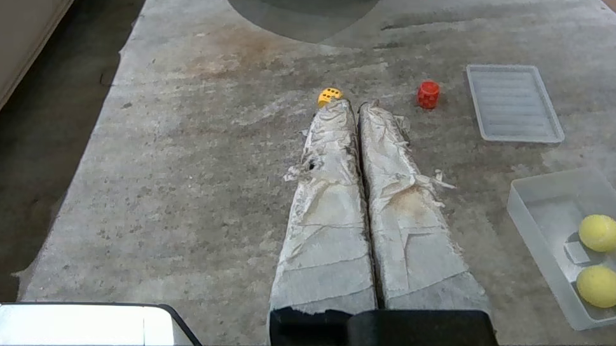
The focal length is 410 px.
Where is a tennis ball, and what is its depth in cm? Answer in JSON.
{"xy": [599, 229], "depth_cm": 71.3}
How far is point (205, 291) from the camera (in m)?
0.74
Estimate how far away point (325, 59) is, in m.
1.17
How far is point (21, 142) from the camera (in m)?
1.03
